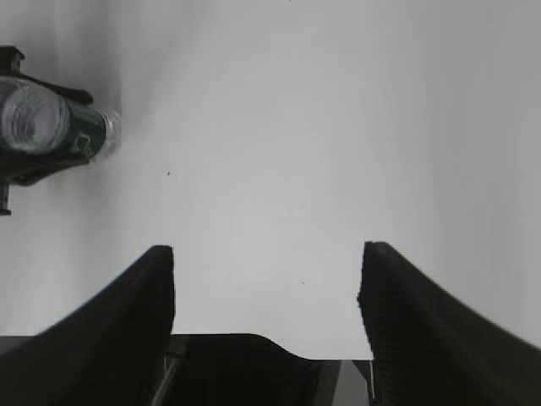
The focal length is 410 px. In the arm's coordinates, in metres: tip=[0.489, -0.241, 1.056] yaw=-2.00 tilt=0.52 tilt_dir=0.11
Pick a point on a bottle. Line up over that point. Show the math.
Bottle: pixel (37, 117)
Going straight down, the gripper lands at: (346, 218)
Gap right in the picture: about -0.226 m
Gap up in the picture: about 0.083 m
Picture right, in the arm's axes = (cos(yaw), sin(yaw)) = (cos(-2.00), sin(-2.00)) = (-0.416, -0.909)
Picture up, in the arm's axes = (-sin(yaw), cos(yaw)) = (0.909, -0.416)
Move = gap right * picture right + gap up * picture up = -0.226 * (-0.416, -0.909) + 0.083 * (0.909, -0.416) = (0.169, 0.171) m
Target = tip + move = (0.489, -0.241) + (0.169, 0.171) = (0.658, -0.070) m
Distance to move = sqrt(0.169^2 + 0.171^2) = 0.240 m
Already lined up (within 0.02 m)? 0.240 >= 0.02, so no
